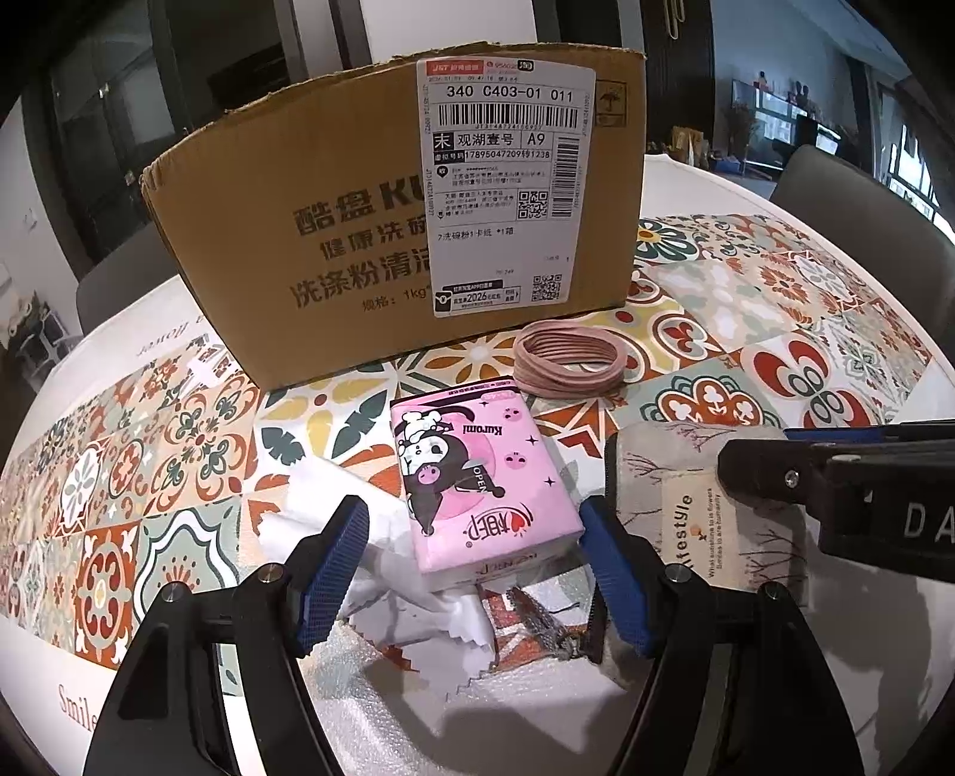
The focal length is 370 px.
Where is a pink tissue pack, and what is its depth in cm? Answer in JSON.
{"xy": [492, 510], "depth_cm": 10.5}
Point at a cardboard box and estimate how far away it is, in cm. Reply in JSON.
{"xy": [250, 200], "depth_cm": 11.1}
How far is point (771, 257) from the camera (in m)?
0.241
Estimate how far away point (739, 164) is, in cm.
157.9
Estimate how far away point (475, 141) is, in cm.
11.7
